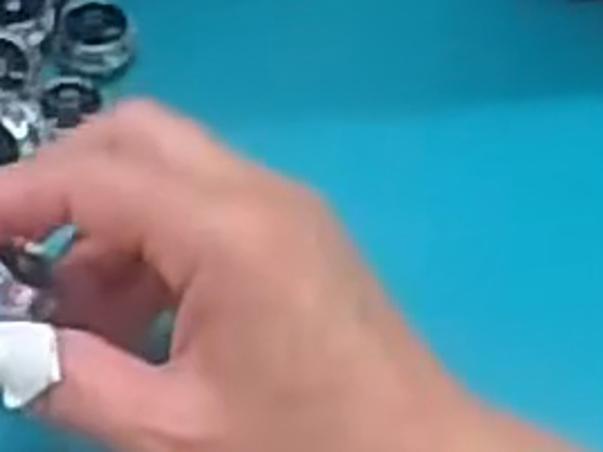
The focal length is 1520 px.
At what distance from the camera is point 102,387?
349mm

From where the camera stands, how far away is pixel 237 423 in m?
0.334

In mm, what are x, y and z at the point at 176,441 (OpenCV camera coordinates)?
(-28, 49, 339)

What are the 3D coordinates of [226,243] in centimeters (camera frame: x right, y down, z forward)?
(-1.7, 0.4, 33.6)

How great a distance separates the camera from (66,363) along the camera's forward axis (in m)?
0.353

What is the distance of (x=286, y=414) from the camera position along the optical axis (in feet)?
1.092

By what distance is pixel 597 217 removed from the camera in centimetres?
66.2

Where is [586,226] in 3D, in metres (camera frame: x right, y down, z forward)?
(0.119, 0.000, 0.666)

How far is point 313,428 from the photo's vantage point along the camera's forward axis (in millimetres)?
334

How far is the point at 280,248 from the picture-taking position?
0.341 m

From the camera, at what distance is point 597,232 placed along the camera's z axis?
664 millimetres

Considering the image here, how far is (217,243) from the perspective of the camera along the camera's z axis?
337 millimetres

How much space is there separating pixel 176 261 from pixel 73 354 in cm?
3.7

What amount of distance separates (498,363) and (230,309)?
374 millimetres
